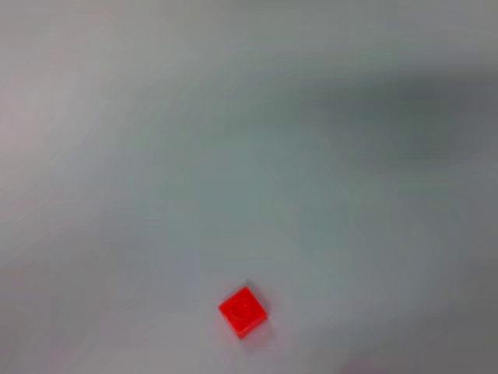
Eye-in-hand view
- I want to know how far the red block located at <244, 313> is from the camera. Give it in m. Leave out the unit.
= 0.201
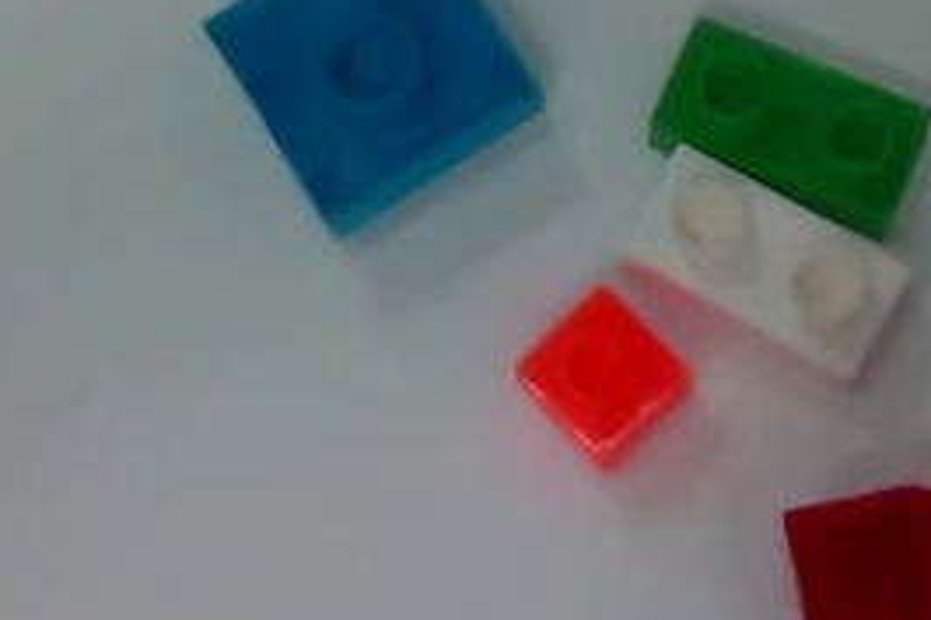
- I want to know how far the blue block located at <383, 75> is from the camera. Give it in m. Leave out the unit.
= 0.264
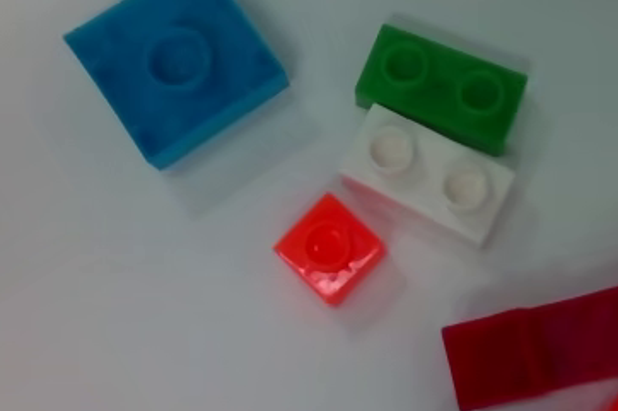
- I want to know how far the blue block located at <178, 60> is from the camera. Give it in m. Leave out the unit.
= 0.203
